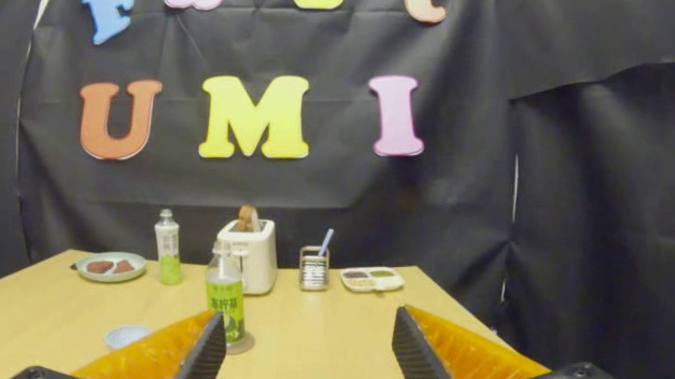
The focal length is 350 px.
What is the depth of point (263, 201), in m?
1.06
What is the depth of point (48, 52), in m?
1.02
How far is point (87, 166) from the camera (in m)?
1.03
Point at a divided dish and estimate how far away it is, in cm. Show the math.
Position in the image: (373, 278)
Edge pixels: (341, 279), (403, 279)
Size in the image = 403 - 341 = 62 px
True size ≈ 15.6 cm
Depth = focal length · true size / size in the image = 350 · 15.6 / 62 = 88.1 cm
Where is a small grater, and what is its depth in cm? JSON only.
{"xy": [312, 269], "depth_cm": 83.2}
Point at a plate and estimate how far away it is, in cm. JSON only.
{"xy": [112, 267], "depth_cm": 80.7}
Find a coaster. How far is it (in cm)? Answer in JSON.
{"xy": [243, 342], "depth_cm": 53.1}
